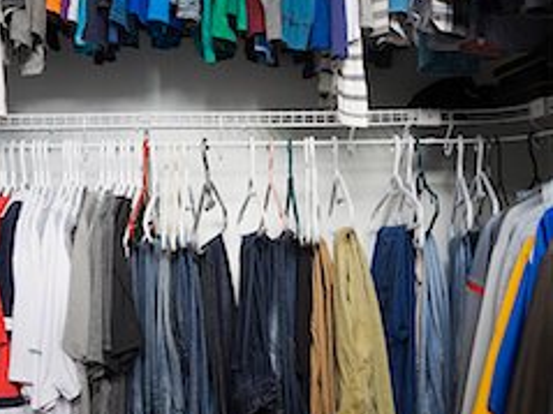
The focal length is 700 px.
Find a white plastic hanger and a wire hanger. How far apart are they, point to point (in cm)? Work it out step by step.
White plastic hanger: at (461, 190), depth ≈ 143.5 cm
Wire hanger: at (209, 195), depth ≈ 146.8 cm
Offset across the image ≈ 51.8 cm
Depth offset = 146.8 - 143.5 = 3.3 cm
Straight-line distance = √(offset across the image² + depth offset²) = √(51.8² + 3.3²) = 51.9 cm
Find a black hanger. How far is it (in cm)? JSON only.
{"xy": [426, 188], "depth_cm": 150.4}
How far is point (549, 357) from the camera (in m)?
0.928
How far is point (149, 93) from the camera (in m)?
1.618
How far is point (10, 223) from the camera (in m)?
1.339
